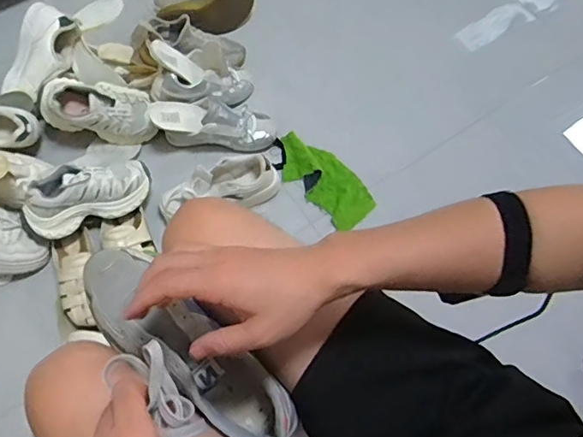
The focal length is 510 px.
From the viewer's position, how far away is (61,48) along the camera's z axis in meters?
1.119

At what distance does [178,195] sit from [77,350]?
20.75 inches

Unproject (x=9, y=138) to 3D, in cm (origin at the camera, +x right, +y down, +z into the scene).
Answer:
(-60.1, -17.0, 102.3)

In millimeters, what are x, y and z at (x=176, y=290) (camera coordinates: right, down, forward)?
(-91, 57, 392)

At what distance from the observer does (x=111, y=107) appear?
1.057m

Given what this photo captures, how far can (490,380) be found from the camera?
0.522 metres

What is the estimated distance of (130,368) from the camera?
403 mm

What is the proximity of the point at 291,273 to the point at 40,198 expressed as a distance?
72.4 centimetres

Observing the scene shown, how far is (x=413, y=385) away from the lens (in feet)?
1.684

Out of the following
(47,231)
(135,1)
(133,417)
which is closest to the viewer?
(133,417)

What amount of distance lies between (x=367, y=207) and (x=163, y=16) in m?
0.677

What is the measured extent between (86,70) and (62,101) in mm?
119

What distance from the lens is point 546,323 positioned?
1.041 meters

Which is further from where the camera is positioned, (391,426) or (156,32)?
(156,32)

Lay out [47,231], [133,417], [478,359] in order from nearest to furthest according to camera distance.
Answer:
[133,417] → [478,359] → [47,231]

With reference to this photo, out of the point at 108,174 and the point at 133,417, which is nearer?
the point at 133,417

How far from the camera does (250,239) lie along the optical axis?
0.570 metres

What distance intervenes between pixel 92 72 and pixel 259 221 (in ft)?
2.465

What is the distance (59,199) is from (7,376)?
1.279 ft

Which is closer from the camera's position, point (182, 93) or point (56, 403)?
point (56, 403)

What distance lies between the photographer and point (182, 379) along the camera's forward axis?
1.617 ft

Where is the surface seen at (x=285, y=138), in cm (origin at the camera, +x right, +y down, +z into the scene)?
(-1.6, -18.5, 116.5)

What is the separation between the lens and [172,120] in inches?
42.49
